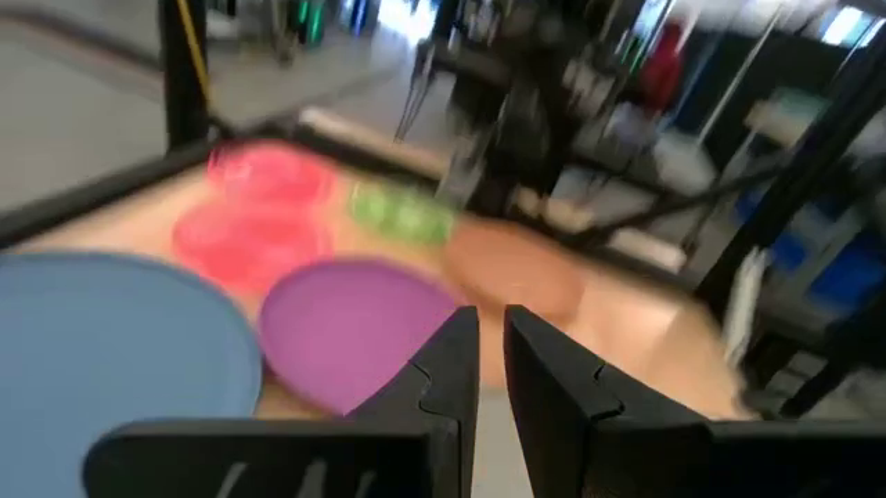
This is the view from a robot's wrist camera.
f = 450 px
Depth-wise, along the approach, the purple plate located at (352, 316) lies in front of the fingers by 0.285 metres.
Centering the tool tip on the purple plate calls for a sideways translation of 0.101 metres left.
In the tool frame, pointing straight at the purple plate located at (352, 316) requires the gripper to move down.
